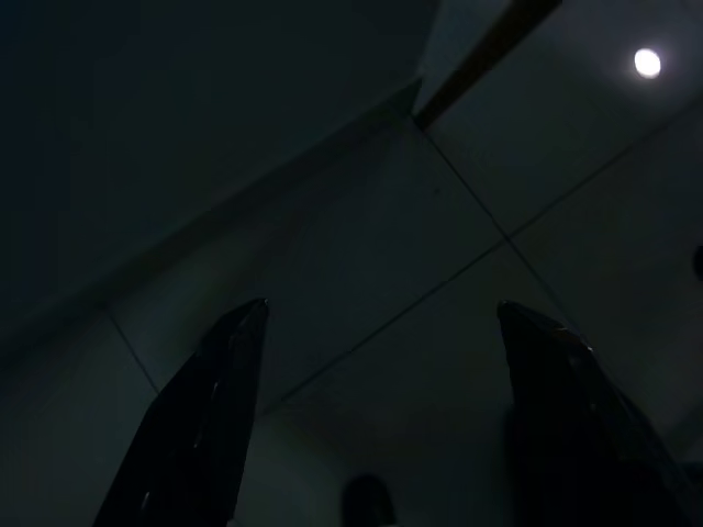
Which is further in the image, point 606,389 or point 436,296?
point 436,296

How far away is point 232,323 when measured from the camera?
9.1 cm

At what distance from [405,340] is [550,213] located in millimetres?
323

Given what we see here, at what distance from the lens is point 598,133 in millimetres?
773

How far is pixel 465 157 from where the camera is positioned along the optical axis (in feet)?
2.362

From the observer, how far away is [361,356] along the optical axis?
0.646 meters

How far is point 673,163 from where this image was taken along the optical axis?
0.789 m

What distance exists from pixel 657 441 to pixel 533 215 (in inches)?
27.56

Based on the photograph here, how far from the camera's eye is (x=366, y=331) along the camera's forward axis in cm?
65.6

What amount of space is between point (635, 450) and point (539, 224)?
70.3cm

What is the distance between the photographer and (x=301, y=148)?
2.256 ft

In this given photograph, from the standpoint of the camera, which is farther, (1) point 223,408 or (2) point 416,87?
(2) point 416,87

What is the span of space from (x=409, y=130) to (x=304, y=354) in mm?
397

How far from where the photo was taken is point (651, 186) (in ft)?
2.546

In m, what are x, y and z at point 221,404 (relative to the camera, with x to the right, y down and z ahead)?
(-0.023, 0.025, 0.076)

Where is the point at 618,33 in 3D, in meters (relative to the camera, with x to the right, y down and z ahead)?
(0.500, -0.429, 0.809)

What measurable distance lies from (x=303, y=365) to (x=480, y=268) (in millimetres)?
308

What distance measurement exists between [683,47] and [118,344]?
43.96 inches

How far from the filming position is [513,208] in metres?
0.710

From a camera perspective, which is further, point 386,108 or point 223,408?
point 386,108

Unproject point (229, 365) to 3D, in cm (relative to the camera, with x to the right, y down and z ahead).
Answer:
(-2.2, 1.9, 8.0)
